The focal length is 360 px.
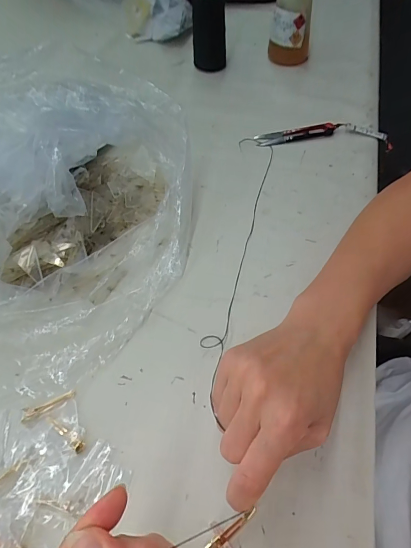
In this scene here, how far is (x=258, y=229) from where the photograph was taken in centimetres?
40.3

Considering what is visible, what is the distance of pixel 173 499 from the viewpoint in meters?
0.269

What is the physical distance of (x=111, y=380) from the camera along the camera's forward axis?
0.318 meters

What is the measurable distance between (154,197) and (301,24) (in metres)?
0.416

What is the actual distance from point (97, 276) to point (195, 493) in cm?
22.0

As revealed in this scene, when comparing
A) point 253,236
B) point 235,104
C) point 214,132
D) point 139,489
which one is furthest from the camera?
point 235,104

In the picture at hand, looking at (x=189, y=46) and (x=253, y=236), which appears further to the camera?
(x=189, y=46)

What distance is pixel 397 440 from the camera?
34.4 cm

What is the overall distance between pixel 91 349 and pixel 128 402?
58 millimetres

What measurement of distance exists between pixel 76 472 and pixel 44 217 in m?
0.249

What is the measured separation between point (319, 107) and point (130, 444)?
53.4 centimetres

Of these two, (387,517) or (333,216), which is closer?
(387,517)

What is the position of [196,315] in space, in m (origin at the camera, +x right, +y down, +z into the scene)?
(-0.009, 0.040, 0.347)

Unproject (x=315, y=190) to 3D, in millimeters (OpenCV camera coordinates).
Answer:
(134, -101, 434)

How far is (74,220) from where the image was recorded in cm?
38.5

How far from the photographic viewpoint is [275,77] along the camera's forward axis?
0.582m

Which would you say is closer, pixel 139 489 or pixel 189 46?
pixel 139 489

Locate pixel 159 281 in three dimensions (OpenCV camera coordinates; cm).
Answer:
(-4.7, 0.8, 36.9)

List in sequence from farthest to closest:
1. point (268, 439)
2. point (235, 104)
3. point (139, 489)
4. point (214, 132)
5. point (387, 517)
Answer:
point (235, 104), point (214, 132), point (387, 517), point (139, 489), point (268, 439)

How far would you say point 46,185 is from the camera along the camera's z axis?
1.218ft

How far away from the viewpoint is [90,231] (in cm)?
38.3

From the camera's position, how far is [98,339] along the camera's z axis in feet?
1.082

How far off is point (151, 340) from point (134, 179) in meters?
0.210
